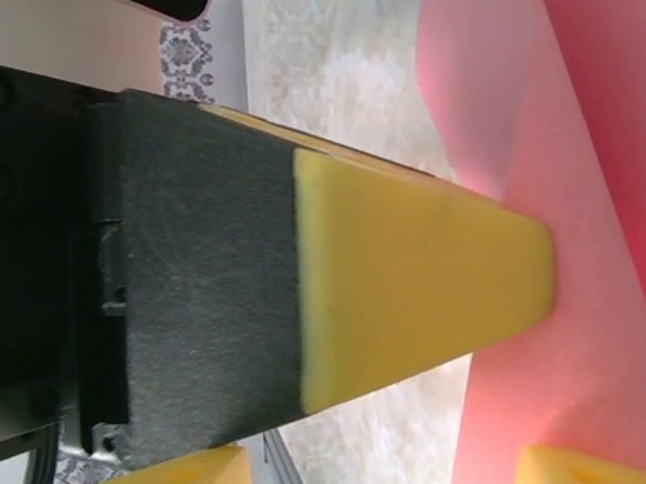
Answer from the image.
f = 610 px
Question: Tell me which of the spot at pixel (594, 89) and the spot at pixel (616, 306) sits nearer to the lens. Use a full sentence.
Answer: When the spot at pixel (594, 89) and the spot at pixel (616, 306) are compared by distance to the camera, the closer is the spot at pixel (616, 306).

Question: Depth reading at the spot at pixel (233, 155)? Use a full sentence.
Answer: The spot at pixel (233, 155) lies at roughly 8.0 cm from the camera.

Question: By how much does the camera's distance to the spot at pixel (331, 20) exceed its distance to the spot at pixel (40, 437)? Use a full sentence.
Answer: Measured from the camera, the spot at pixel (331, 20) sits behind the spot at pixel (40, 437) by 24.6 cm.

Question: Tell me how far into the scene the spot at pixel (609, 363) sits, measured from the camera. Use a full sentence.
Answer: The range from the camera to the spot at pixel (609, 363) is 10.1 cm.

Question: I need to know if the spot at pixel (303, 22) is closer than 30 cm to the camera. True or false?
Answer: false

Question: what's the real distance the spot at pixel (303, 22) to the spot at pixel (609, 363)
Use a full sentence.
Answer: The distance of the spot at pixel (303, 22) from the spot at pixel (609, 363) is about 36.1 cm.

